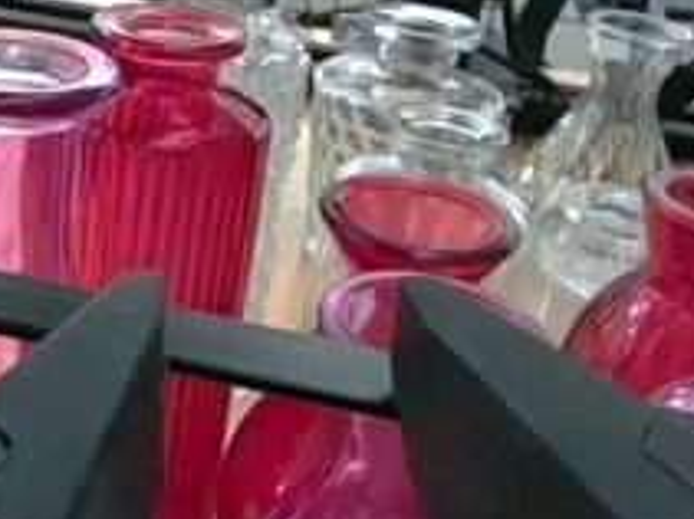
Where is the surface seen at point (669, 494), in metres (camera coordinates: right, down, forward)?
(0.019, 0.014, 0.068)

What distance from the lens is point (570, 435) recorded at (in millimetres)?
76

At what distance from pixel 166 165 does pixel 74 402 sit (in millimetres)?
156

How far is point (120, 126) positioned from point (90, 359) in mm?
147

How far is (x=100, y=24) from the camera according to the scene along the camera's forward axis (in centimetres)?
22.6

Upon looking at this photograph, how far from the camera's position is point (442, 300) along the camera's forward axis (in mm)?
101

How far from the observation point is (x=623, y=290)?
257 mm

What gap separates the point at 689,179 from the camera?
0.259 meters

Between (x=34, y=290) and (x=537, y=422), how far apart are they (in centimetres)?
6.4

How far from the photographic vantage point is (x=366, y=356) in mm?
122

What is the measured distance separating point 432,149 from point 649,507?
0.785 feet

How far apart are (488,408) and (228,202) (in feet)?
0.528

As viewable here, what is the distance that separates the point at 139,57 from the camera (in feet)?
0.722

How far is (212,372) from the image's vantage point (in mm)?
115

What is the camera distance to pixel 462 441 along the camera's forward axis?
0.090 m

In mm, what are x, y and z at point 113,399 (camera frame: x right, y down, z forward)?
(-17, 10, 76)

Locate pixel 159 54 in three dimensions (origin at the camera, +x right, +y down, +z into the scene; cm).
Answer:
(-4.0, -4.4, 22.3)
